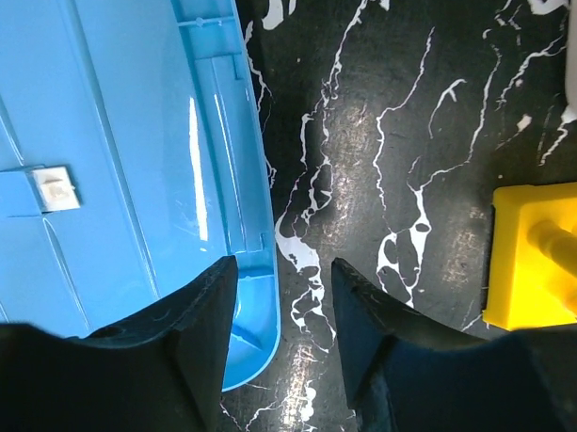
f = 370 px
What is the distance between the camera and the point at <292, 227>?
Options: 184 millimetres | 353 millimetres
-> 184 millimetres
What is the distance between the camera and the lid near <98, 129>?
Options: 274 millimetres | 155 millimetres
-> 155 millimetres
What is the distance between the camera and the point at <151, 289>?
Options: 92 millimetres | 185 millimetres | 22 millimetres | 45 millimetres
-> 185 millimetres
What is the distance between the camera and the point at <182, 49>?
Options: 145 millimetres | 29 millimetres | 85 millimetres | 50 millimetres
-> 145 millimetres
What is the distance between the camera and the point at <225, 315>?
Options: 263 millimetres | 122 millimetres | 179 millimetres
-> 122 millimetres
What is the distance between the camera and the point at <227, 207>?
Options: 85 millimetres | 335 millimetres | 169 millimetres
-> 169 millimetres
